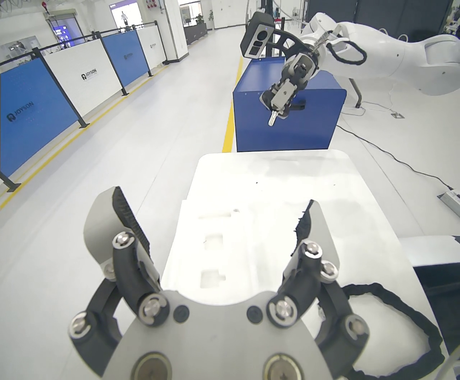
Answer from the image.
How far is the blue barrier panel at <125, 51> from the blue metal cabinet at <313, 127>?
Approximately 4.783 meters

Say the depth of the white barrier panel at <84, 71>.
Approximately 2.751 meters

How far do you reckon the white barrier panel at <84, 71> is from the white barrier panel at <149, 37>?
Approximately 2.674 meters

